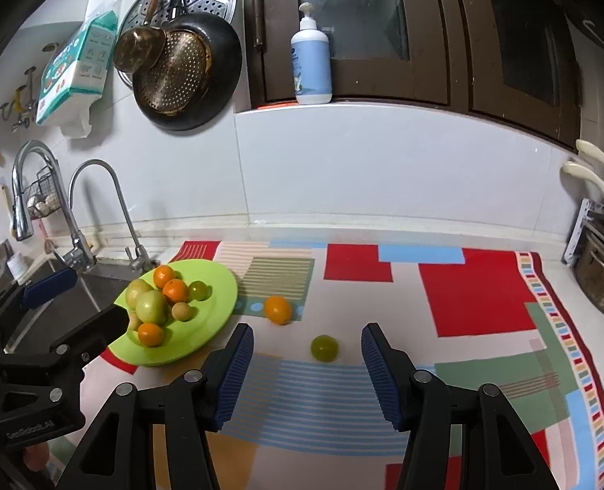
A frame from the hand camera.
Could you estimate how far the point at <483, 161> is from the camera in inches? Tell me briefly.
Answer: Close to 12.5 in.
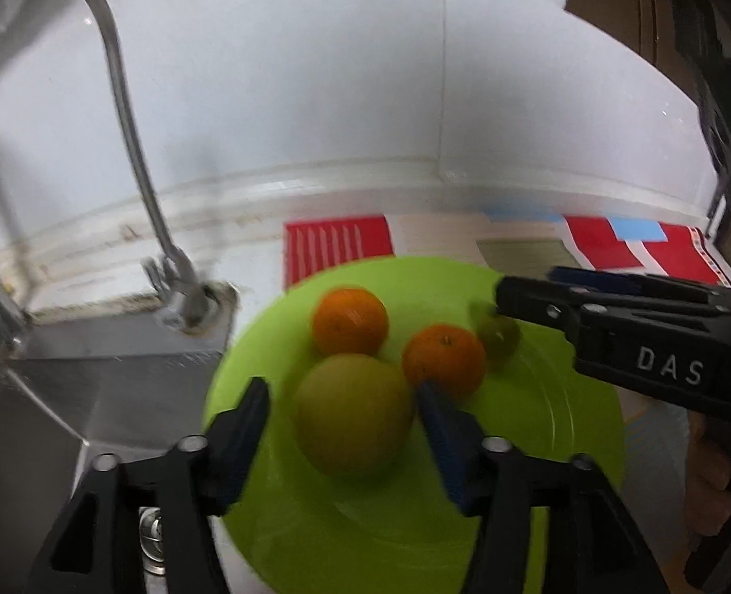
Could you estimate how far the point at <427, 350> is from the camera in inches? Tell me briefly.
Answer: Close to 5.6 in.
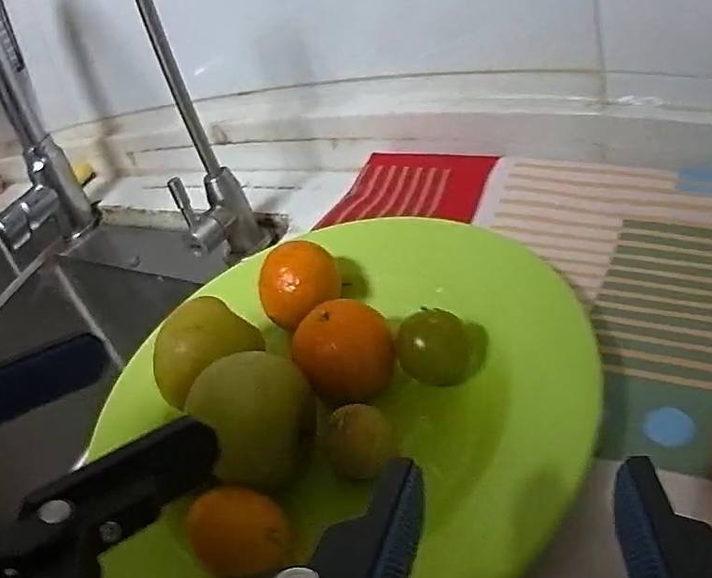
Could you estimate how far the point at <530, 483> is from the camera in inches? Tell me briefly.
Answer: Close to 6.5 in.
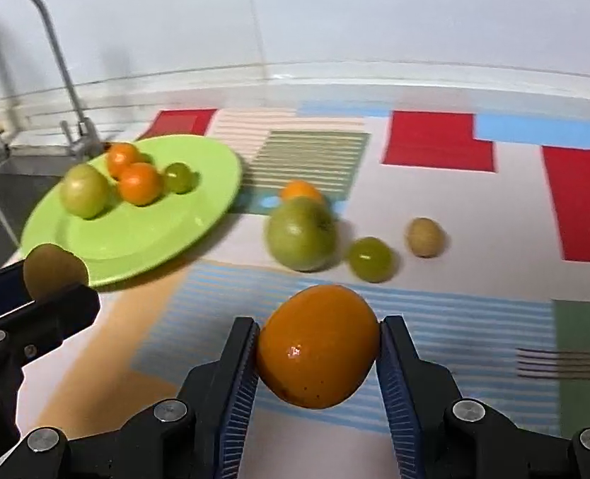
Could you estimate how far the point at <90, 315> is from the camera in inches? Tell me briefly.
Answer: Close to 6.2 in.
